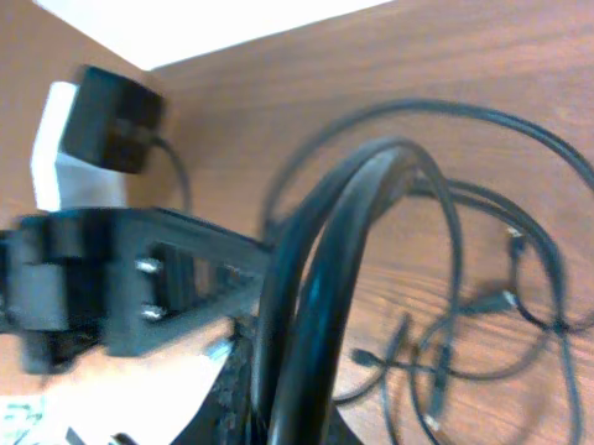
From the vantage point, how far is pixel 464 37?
19.16 inches

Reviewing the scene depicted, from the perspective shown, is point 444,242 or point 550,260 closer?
point 550,260

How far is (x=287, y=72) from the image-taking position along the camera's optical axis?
668 millimetres

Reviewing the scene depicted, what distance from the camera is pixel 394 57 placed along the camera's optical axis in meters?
0.541

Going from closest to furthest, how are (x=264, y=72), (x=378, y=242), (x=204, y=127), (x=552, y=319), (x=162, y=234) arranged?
(x=162, y=234) → (x=552, y=319) → (x=378, y=242) → (x=264, y=72) → (x=204, y=127)

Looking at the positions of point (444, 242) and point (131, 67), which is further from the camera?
point (131, 67)

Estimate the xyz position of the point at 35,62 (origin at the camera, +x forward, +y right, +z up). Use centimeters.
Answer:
(81.3, -55.4, 33.9)

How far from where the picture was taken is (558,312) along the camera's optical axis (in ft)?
1.161

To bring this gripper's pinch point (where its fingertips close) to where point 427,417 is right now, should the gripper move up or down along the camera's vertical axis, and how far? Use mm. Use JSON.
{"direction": "down", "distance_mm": 153}

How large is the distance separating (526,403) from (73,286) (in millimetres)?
367

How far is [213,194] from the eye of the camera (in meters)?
0.694

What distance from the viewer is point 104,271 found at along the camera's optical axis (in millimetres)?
166

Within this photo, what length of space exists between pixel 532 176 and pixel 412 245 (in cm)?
13.3

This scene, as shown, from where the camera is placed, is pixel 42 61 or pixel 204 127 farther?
pixel 42 61

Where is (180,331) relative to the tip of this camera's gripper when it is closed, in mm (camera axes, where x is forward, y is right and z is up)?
(75, -45, -12)

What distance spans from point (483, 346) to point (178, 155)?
63.8 cm

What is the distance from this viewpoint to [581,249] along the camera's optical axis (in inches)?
14.11

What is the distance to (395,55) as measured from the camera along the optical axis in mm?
541

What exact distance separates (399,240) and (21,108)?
811 millimetres

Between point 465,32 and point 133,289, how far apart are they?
1.615 ft

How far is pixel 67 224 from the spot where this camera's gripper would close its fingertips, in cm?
10.7

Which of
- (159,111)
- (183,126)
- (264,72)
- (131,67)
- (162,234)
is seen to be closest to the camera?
(162,234)

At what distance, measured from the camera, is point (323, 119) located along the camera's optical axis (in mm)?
588

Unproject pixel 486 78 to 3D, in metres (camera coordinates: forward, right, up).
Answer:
(0.455, 0.211, 0.160)

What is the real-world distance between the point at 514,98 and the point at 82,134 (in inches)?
16.65

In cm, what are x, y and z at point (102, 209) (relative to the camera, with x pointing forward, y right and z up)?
(16.4, -8.2, 0.5)

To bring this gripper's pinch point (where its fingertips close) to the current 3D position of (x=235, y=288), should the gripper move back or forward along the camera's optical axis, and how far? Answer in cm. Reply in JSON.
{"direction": "forward", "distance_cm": 7.9}
